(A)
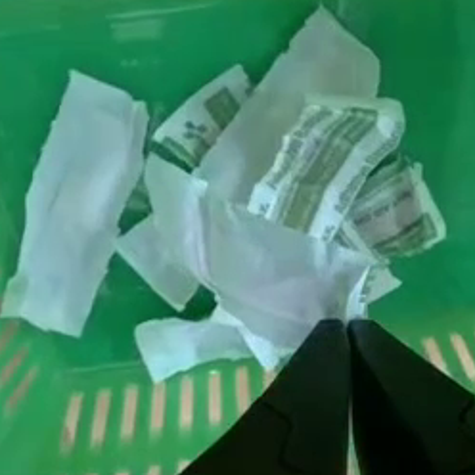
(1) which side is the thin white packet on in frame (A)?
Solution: left
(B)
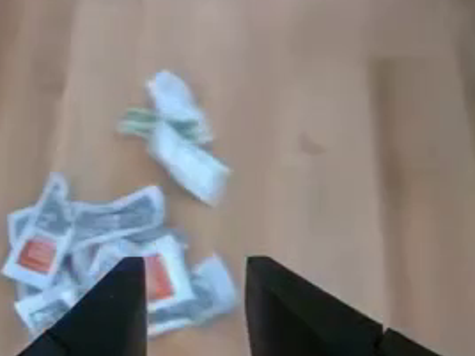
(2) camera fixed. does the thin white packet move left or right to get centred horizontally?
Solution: right
